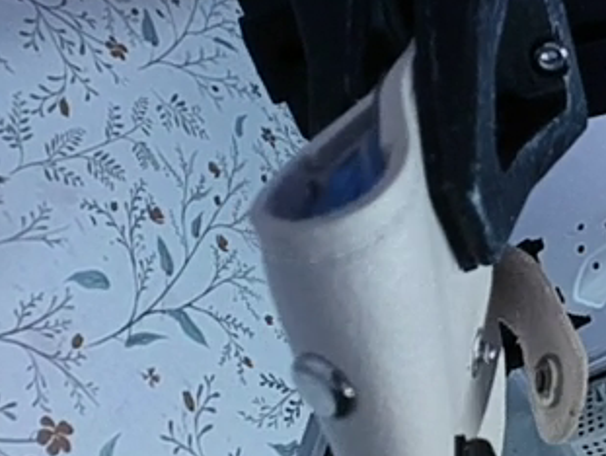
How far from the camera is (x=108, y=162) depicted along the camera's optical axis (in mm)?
364

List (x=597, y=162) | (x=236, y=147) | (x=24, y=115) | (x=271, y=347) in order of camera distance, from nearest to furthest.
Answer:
(x=24, y=115) < (x=271, y=347) < (x=236, y=147) < (x=597, y=162)

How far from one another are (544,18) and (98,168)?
0.283m

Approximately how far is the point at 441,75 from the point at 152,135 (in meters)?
0.341

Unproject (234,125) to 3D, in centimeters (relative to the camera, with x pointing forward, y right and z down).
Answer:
(50.2, -5.2, -7.7)

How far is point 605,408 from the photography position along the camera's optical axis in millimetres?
820

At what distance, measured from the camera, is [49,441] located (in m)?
0.257

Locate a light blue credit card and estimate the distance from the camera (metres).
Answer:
(341, 158), 0.061 metres

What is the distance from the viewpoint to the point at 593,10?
0.135 metres

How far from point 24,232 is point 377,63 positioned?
241 mm

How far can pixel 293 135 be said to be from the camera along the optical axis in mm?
573

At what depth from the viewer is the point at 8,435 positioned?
0.796 ft

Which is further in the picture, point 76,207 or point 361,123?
point 76,207

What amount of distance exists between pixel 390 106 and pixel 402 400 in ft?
0.114

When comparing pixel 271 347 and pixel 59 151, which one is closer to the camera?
pixel 59 151

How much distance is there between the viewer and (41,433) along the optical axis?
0.256 m

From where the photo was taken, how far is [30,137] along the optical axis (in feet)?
1.046

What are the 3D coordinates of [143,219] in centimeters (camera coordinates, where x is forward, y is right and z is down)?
(36.8, -9.0, -0.3)
